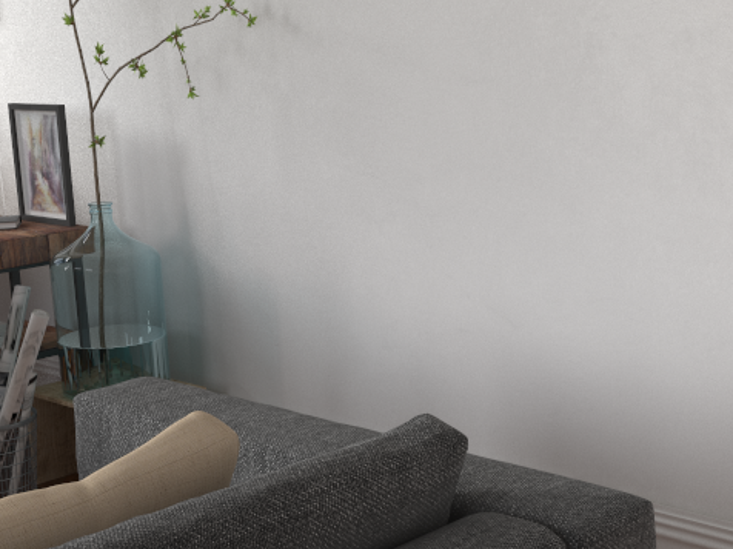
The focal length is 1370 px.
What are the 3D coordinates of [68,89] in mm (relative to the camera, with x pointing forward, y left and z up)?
(4471, 954, 590)

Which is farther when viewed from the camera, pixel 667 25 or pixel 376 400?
pixel 376 400

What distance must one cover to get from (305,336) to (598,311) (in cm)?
102

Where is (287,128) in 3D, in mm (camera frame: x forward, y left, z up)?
(3770, 215, 398)

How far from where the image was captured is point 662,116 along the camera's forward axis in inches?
115

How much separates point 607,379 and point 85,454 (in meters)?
1.20

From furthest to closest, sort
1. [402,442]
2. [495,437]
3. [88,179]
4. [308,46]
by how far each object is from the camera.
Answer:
[88,179] → [308,46] → [495,437] → [402,442]

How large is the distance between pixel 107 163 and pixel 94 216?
481 mm

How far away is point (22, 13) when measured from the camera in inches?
180

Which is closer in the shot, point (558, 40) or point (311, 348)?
point (558, 40)

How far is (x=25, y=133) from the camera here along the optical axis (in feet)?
14.3

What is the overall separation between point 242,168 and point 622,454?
143cm

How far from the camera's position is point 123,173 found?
434 cm

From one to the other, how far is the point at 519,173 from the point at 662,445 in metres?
0.72

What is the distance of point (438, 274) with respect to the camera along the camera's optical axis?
3.46 m

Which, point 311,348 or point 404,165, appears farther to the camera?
point 311,348

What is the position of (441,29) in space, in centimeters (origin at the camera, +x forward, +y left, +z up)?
(333, -18, 59)

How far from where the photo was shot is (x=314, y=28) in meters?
3.63

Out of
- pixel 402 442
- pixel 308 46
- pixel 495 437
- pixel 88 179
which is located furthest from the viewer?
pixel 88 179

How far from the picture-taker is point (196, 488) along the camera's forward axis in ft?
5.95

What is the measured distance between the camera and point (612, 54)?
2994 millimetres

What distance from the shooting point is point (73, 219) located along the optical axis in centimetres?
425

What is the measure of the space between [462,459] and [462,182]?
150cm
